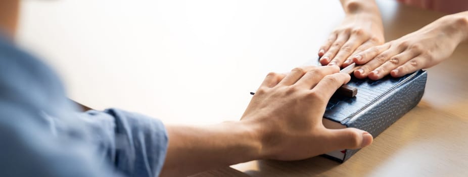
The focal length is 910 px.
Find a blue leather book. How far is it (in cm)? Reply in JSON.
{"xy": [374, 105], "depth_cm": 123.3}
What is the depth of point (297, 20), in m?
1.71
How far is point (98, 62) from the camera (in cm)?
145.2
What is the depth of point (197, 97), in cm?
134.6
